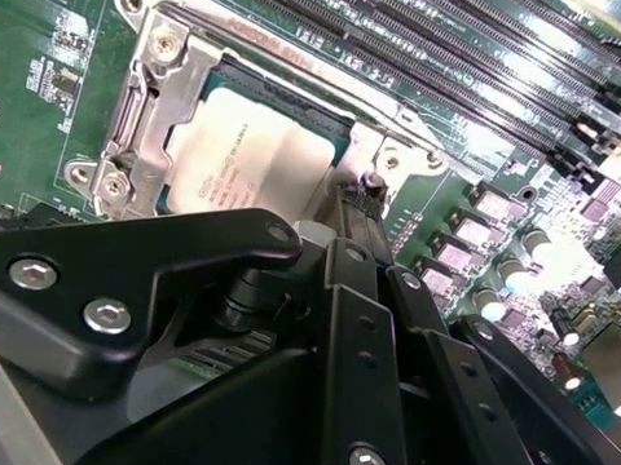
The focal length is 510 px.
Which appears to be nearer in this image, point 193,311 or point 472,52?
point 193,311

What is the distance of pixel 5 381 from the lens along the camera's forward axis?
71 mm

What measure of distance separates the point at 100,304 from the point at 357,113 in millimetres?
94

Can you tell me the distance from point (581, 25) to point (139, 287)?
125 mm

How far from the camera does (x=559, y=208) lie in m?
0.159

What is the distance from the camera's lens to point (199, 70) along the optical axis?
137mm

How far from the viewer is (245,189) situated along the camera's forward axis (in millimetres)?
152

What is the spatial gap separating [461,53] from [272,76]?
5.1cm

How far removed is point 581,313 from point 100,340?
164mm

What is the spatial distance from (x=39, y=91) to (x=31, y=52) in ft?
0.035

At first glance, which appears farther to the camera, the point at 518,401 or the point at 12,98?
the point at 12,98

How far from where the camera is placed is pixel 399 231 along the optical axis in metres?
0.166

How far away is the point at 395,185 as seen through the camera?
15.3cm

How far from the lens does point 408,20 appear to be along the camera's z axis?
0.437 ft

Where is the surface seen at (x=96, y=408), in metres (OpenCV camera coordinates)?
(-0.030, 0.025, 0.072)

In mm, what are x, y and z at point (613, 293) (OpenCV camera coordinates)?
(104, 21, 174)

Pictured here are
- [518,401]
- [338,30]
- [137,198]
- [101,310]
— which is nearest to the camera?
[101,310]

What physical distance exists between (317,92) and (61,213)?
9.2 cm

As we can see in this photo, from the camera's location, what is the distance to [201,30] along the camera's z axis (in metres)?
0.135

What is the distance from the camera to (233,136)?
0.474 feet

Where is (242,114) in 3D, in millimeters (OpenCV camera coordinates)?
(-19, -32, 141)

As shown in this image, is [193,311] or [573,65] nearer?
[193,311]

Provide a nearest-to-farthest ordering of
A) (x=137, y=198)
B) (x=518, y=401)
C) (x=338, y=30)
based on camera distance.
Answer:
(x=518, y=401)
(x=338, y=30)
(x=137, y=198)
